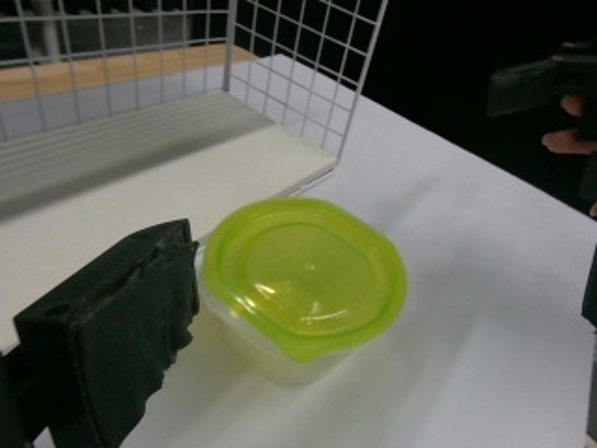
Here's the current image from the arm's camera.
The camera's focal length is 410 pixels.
- How wide does the lid measure (centimetres)?
- Roughly 9.9 cm.
- At what distance from the camera does the lid appear (centimetres)?
- Roughly 21.5 cm.
